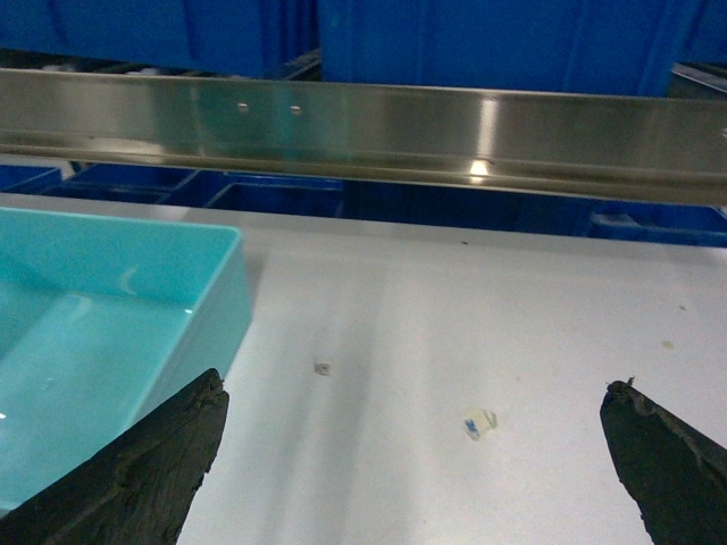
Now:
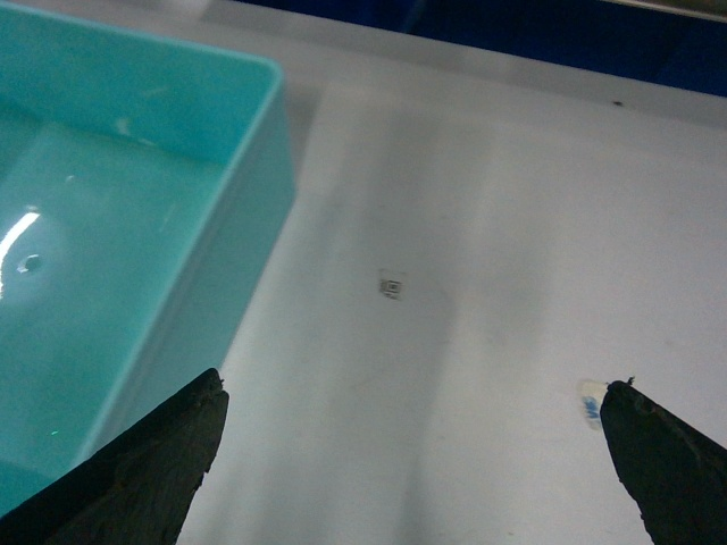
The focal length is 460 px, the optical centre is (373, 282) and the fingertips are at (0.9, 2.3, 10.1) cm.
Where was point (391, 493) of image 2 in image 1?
[332, 505]
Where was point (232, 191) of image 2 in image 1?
[204, 310]
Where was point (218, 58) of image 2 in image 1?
[194, 229]
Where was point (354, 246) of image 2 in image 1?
[295, 346]
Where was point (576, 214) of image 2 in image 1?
[446, 309]
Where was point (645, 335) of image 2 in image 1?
[502, 374]
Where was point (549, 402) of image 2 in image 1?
[441, 427]
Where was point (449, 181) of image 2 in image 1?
[358, 299]
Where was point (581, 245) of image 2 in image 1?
[451, 327]
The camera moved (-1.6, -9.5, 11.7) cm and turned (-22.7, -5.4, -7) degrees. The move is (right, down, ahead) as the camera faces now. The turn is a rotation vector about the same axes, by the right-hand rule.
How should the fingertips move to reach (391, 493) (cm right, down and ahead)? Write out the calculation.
Same point in image 1: (332, 505)
Lens distortion: small
With the camera's turn undone = (332, 505) rotated by (22.7, 5.4, 7) degrees = (364, 304)
Disparity in y = 304 - 493 = -189 px
Pixels from centre = 304 - 282 = 22 px
Depth = (focal length × move down - pixels from centre × move ahead) / disparity = (460 × (-9.5) - 22 × 11.7) / (-189) = (-4370 - 257.4) / (-189) = -4627.4 / (-189) = 24.5 cm
Right of the camera = (x - centre x) × depth / focal length = (391 - 373) × 24.5 / 460 = 1.0 cm
Down from the camera = (y - centre y) × depth / focal length = (493 - 282) × 24.5 / 460 = 11.2 cm
From the fingertips = (right, down, depth) - fingertips = (1.0, 11.2, 24.5) - (0.9, 2.3, 10.1) = (0.1, 8.9, 14.4) cm
Between the fingers? no
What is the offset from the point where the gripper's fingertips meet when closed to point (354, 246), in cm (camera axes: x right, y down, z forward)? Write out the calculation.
Same point in image 1: (295, 346)
Lens distortion: small
With the camera's turn undone = (295, 346) rotated by (22.7, 5.4, 7) degrees = (342, 154)
Disparity in y = 154 - 246 = -92 px
Pixels from centre = 154 - 282 = -128 px
Depth = (focal length × move down - pixels from centre × move ahead) / disparity = (460 × (-9.5) - (-128) × 11.7) / (-92) = (-4370 - (-1497.6)) / (-92) = -2872.4 / (-92) = 31.2 cm
Right of the camera = (x - centre x) × depth / focal length = (354 - 373) × 31.2 / 460 = -1.3 cm
Down from the camera = (y - centre y) × depth / focal length = (246 - 282) × 31.2 / 460 = -2.4 cm
From the fingertips = (right, down, depth) - fingertips = (-1.3, -2.4, 31.2) - (0.9, 2.3, 10.1) = (-2.2, -4.7, 21.1) cm
Between the fingers? no
